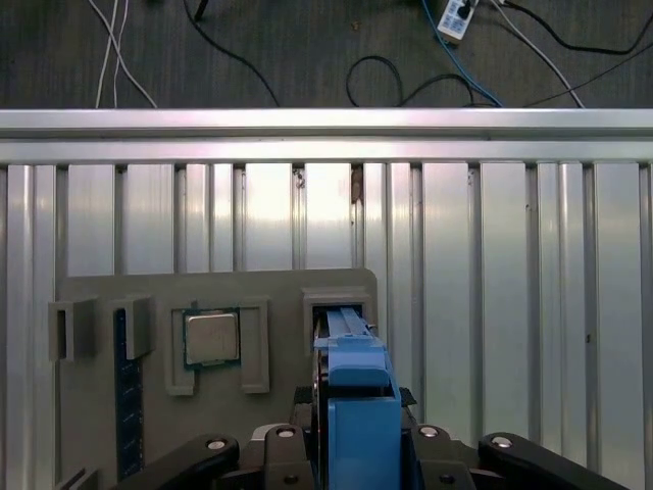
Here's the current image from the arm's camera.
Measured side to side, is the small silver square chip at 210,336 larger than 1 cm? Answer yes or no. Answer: Yes.
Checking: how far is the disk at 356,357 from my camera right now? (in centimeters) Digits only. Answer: 13.0
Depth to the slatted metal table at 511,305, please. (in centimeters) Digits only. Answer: 27.7
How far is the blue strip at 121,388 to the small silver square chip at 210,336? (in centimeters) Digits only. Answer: 6.0
